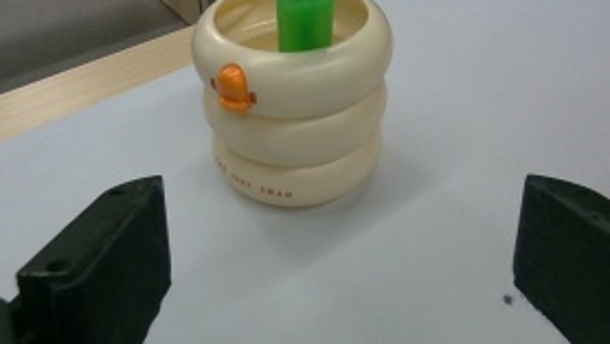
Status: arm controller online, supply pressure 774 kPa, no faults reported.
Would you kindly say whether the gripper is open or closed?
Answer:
It is open
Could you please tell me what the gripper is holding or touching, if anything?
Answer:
Nothing
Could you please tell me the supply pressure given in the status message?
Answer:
The supply pressure is 774 kPa.
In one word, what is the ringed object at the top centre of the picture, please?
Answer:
Holder
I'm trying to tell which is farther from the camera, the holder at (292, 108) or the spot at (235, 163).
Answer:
The spot at (235, 163).
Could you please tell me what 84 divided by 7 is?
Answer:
It is 12
